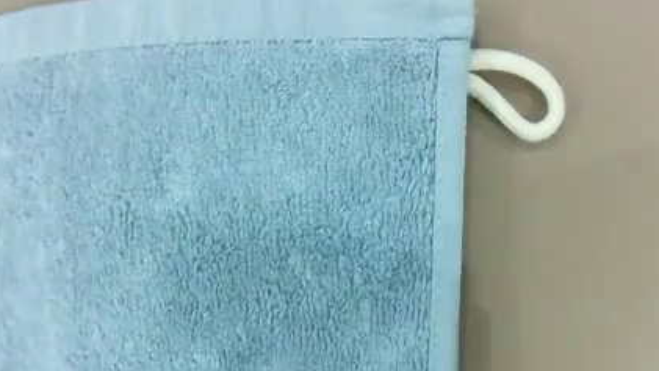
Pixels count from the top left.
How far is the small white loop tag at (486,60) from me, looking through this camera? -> I'd say 14.4 cm.
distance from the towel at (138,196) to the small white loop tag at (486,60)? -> Estimated: 10.7 cm.
